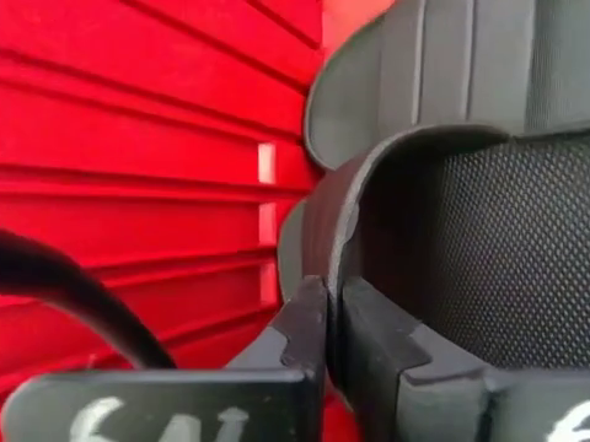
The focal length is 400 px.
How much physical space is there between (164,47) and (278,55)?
0.263ft

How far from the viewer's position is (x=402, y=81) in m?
0.188

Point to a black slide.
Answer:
(542,233)

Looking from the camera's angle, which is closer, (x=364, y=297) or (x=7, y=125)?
(x=364, y=297)

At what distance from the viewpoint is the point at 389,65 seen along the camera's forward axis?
0.194 m

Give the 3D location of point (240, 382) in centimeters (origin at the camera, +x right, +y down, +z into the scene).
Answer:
(-0.5, 1.4, 3.5)

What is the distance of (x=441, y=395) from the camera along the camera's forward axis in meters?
0.046

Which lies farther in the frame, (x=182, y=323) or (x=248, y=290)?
(x=248, y=290)

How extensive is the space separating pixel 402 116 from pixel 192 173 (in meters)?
0.100

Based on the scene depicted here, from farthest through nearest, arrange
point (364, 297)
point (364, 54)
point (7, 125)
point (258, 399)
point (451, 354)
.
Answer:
point (364, 54) → point (7, 125) → point (364, 297) → point (451, 354) → point (258, 399)

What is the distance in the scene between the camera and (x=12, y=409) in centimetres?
3.6

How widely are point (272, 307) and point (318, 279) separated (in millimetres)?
113

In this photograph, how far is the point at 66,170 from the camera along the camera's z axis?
12.7 cm

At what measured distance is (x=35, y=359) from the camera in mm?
114

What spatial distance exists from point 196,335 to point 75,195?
0.074 metres

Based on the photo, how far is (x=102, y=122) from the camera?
13.7 cm

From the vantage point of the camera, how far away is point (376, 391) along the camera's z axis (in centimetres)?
7.0

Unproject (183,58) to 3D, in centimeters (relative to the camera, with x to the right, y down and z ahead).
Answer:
(-4.7, -6.8, 16.7)
